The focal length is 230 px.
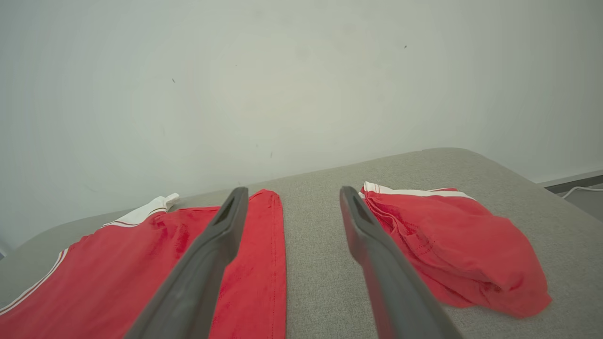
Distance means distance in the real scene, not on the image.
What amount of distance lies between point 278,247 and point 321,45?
45.5cm

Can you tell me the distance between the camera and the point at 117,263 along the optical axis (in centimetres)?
29.6

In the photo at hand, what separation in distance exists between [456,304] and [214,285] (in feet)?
0.715

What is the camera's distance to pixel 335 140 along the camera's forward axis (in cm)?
61.7

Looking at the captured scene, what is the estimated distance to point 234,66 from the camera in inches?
21.15

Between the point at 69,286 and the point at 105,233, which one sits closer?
the point at 69,286

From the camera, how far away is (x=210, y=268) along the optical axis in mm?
69

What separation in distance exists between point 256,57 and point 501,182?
529 millimetres

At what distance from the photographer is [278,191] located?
42.6 centimetres

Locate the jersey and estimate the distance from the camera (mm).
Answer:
[141,263], 293 mm

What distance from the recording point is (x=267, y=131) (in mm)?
603

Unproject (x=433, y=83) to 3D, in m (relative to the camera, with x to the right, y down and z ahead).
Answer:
(0.329, -0.211, 0.562)

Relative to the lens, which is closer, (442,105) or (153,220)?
(153,220)

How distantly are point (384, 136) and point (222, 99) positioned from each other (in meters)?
0.430

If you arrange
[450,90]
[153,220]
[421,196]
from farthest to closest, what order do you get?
[450,90]
[153,220]
[421,196]

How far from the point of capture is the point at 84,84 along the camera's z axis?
544mm

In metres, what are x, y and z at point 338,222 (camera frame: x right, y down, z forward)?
(0.051, 0.073, 0.309)

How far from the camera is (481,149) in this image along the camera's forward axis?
64.1 cm
